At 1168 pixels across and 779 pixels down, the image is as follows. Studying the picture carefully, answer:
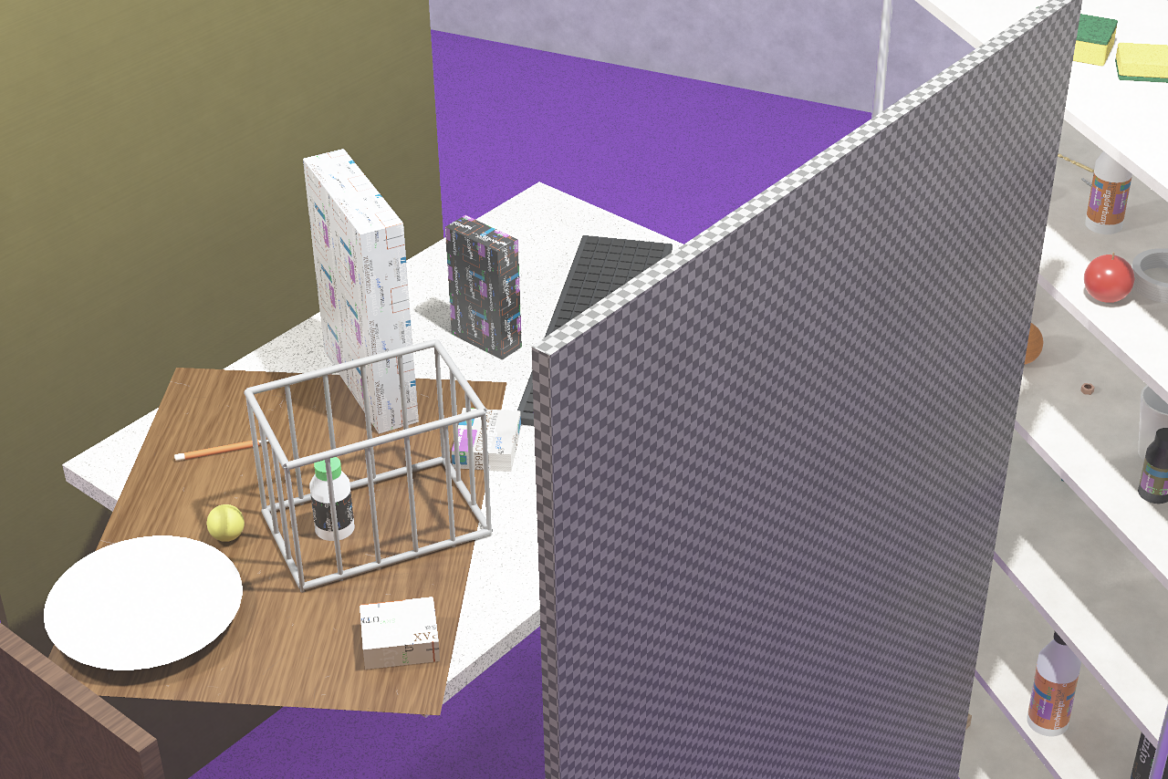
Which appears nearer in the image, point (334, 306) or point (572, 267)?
point (334, 306)

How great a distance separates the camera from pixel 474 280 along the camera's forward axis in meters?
2.44

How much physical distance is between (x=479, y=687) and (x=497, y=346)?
3.268 feet

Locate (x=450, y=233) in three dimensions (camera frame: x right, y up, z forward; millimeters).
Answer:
(-171, 201, 2426)

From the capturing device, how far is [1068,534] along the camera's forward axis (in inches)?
111.30

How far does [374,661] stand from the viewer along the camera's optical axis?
6.634 feet

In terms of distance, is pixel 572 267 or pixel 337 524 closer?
pixel 337 524

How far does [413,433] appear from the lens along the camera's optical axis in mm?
2064

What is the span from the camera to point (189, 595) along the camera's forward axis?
2.12 m

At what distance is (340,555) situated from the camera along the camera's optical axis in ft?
6.96

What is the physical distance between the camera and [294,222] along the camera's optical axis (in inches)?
110.24

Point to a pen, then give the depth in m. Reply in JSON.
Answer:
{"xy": [215, 450], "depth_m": 2.323}

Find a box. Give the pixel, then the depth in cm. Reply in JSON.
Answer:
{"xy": [361, 284], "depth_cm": 223.5}

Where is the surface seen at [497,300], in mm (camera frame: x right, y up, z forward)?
(-111, 114, 2426)

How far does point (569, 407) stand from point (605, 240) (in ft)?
3.59

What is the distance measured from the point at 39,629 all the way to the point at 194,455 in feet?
1.87

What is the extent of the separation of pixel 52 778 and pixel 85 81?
37.99 inches

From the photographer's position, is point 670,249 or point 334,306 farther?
point 670,249

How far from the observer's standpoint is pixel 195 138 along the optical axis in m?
2.58
